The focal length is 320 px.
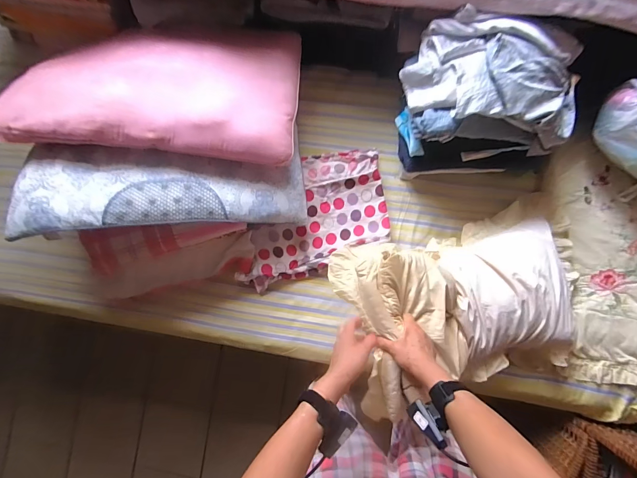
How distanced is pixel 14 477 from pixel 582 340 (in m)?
2.112

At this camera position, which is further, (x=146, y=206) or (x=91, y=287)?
(x=91, y=287)

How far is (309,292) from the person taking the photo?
2.898 ft

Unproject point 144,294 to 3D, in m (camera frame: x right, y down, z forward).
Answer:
(-0.482, 0.153, 0.900)

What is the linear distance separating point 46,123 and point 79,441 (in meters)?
1.410

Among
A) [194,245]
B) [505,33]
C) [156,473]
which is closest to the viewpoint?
[505,33]

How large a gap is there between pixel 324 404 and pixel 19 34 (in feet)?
4.224

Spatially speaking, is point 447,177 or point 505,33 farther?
point 447,177

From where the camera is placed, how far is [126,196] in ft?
2.343

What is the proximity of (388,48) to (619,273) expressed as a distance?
2.643 feet

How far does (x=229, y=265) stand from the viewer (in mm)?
872

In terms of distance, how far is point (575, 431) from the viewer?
2.594 feet

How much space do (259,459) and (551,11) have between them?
0.893 metres

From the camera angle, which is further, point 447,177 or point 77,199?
point 447,177

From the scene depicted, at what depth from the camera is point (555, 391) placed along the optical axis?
790 mm

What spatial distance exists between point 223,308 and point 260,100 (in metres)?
0.550

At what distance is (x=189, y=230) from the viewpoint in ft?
2.592

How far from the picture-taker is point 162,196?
719 millimetres

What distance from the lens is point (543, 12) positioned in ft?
1.981

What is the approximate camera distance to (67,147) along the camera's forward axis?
740 millimetres

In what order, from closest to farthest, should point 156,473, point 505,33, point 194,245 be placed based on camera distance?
point 505,33
point 194,245
point 156,473

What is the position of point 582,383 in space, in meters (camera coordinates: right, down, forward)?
(0.656, 0.358, 0.768)

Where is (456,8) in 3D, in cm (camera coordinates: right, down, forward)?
(28.1, -46.6, 65.5)
